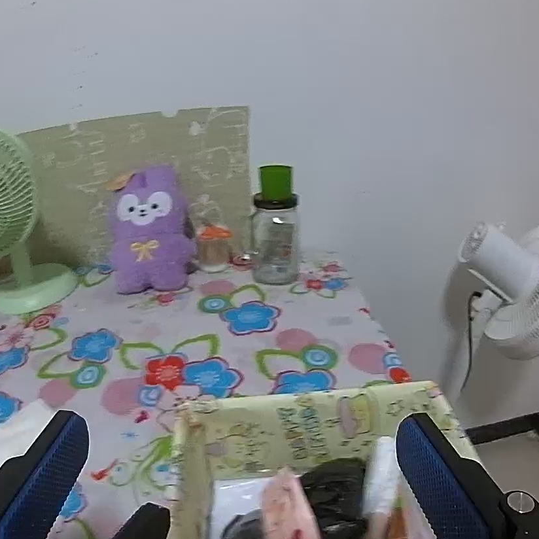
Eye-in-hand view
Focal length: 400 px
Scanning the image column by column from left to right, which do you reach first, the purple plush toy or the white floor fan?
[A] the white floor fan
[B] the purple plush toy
B
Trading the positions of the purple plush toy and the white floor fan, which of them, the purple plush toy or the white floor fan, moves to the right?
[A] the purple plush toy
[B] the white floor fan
A
